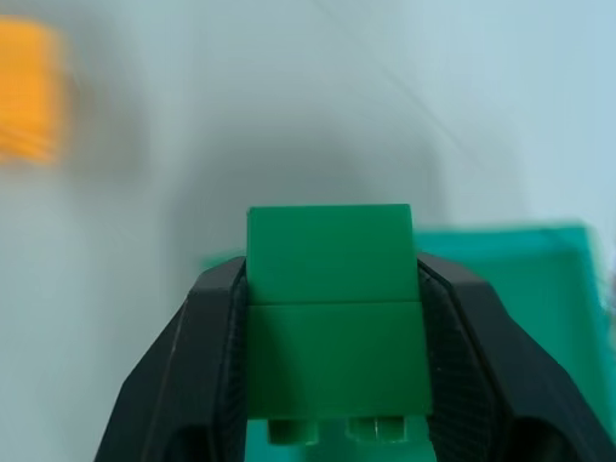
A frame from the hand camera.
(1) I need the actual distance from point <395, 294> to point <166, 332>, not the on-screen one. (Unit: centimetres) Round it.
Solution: 4 cm.
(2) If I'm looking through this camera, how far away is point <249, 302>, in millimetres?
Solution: 84 mm.
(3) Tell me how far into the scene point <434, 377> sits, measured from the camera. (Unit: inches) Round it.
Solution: 3 in.
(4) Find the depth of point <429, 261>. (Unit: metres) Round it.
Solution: 0.09 m.
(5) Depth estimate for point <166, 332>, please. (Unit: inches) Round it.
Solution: 3 in.
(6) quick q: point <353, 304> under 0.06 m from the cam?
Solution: No.
